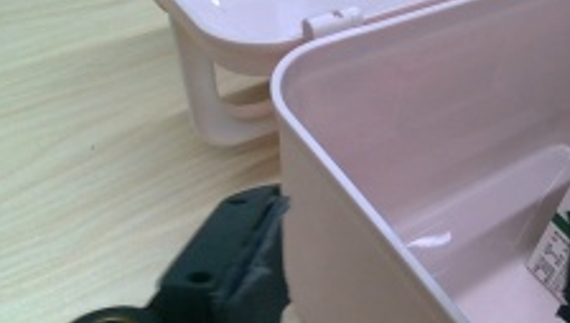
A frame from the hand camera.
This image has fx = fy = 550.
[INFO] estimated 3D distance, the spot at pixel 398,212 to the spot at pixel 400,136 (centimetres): 6
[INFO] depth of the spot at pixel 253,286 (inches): 3
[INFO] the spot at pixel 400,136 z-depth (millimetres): 232
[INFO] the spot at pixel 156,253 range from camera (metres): 0.28
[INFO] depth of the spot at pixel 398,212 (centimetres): 28
